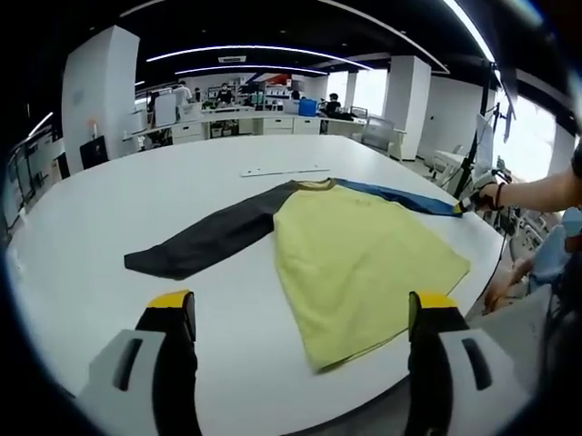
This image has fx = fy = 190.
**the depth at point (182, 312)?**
The camera is 2.9in from point (182, 312).

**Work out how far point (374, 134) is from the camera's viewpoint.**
Close to 104.1in.

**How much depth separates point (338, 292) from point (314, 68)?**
217.9in farther.

